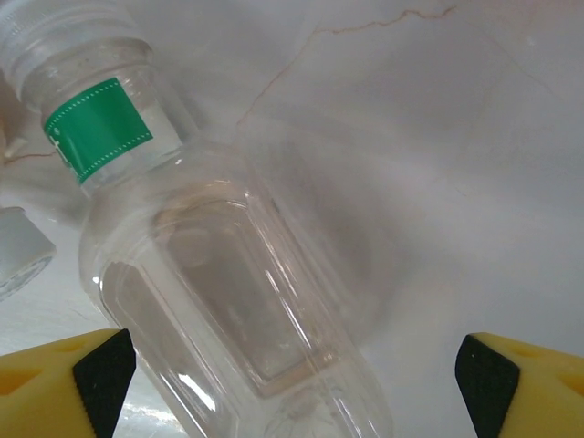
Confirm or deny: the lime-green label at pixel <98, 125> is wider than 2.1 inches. No.
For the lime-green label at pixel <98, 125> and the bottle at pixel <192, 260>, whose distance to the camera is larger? bottle
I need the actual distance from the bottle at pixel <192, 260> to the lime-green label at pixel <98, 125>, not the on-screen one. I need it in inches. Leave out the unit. 2.7
